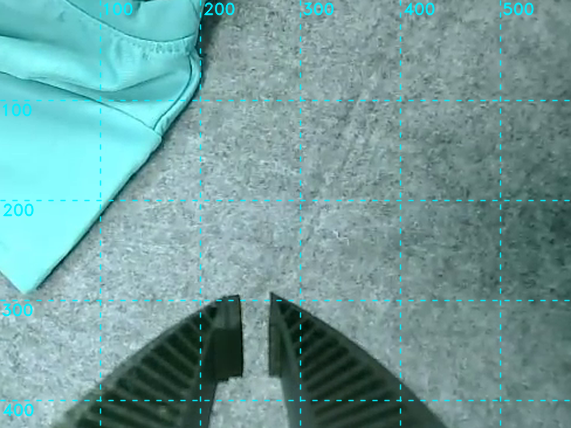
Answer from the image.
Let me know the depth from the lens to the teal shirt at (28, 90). 0.246 m
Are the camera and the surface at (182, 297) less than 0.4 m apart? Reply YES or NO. YES
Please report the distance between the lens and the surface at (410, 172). 0.236 m
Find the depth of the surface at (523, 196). 0.231 m
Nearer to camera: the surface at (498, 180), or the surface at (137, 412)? The surface at (137, 412)
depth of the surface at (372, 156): 0.238 m
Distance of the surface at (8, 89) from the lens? 0.246 m
